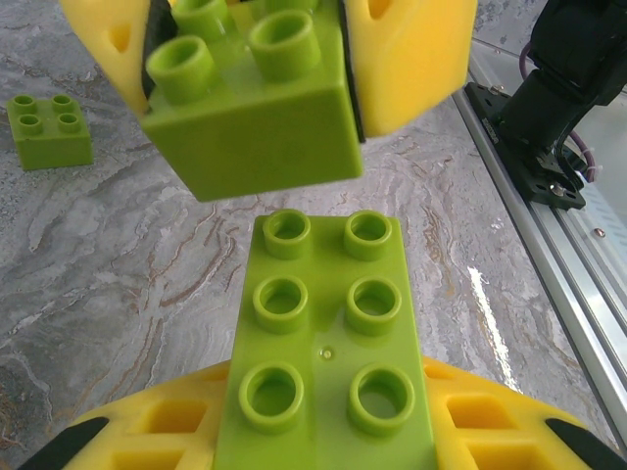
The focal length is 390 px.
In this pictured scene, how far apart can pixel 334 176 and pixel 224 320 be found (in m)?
0.13

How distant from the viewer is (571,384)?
0.22 m

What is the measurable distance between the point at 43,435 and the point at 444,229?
0.800ft

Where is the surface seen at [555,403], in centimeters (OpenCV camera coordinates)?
(12.9, 9.1, 20.6)

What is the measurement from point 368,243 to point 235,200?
164 mm

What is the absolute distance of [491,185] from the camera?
33.7cm

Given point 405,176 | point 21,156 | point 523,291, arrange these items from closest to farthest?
point 21,156
point 523,291
point 405,176

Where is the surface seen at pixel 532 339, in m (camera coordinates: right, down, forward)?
(0.130, 0.063, 0.232)

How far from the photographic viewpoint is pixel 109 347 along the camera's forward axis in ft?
0.50

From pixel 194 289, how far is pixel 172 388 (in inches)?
4.38

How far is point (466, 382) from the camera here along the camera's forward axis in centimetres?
7.5

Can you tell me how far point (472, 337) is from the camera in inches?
8.57

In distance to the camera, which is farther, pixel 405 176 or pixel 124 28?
pixel 405 176

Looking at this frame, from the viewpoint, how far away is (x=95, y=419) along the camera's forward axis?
0.06 metres

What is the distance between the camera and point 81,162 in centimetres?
20.3

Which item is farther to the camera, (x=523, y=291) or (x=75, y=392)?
(x=523, y=291)

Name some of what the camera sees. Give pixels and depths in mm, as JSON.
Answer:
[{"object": "aluminium frame rail", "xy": [549, 255], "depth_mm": 299}, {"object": "marble table", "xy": [118, 274], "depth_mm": 172}, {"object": "loose yellow-green square brick", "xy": [49, 127], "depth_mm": 189}]

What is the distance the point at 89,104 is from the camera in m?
0.24
